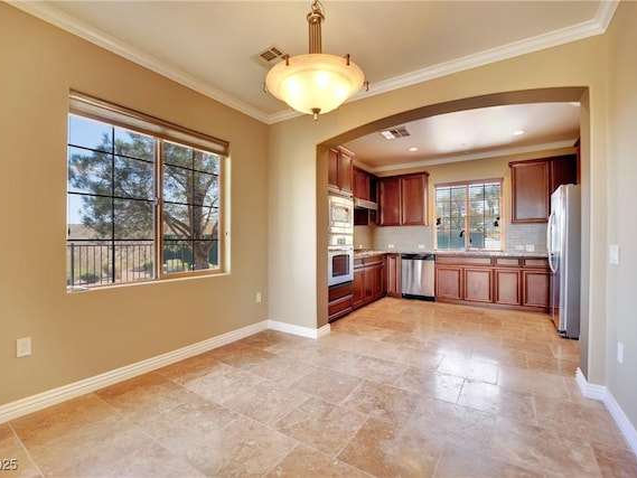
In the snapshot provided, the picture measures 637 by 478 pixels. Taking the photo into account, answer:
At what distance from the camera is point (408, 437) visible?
5.83 feet

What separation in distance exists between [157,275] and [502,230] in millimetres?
5588

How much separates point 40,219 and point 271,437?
2.13 metres

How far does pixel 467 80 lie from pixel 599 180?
1.31 metres

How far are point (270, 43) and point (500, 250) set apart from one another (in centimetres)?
514

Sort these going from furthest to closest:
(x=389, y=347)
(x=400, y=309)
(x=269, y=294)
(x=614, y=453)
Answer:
1. (x=400, y=309)
2. (x=269, y=294)
3. (x=389, y=347)
4. (x=614, y=453)

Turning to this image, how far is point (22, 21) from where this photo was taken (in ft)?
6.46

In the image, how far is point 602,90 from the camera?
224cm

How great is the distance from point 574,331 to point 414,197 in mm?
3332

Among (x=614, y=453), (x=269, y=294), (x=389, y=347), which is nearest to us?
(x=614, y=453)

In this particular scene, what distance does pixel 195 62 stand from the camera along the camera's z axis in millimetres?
2717

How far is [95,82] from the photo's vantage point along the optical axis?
2315mm

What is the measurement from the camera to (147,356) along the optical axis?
2.64m

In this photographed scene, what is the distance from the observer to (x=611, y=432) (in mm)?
1836

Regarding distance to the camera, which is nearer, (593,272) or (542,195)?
(593,272)

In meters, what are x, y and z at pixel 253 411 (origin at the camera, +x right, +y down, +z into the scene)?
(-0.45, 1.18, 2.03)

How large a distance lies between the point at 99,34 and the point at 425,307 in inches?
210

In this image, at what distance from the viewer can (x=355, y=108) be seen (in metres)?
3.27

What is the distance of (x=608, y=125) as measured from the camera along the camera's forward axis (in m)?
2.18

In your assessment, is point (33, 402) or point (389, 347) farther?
point (389, 347)

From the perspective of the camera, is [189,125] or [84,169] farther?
[189,125]

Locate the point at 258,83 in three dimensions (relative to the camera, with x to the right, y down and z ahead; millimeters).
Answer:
(-635, -1623, 3098)

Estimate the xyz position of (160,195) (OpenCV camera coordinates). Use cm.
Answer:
(-151, -42, 281)
